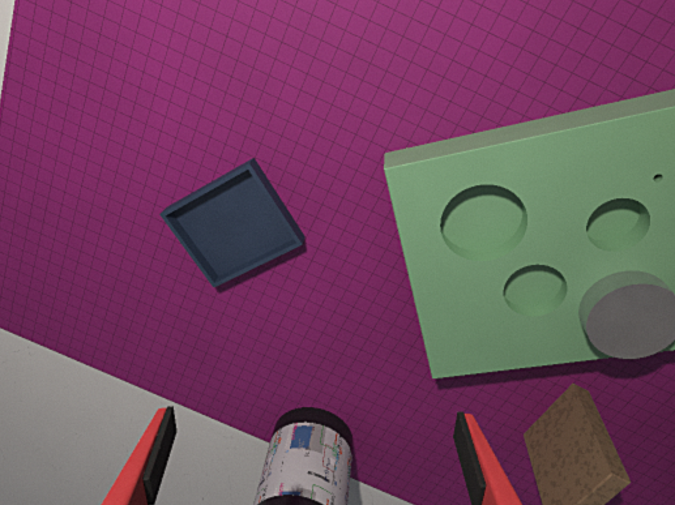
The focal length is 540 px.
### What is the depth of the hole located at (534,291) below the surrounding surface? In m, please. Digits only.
0.010

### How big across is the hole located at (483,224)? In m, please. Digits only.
0.044

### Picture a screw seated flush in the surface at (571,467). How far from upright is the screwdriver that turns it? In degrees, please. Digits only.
90

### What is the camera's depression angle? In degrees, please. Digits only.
62

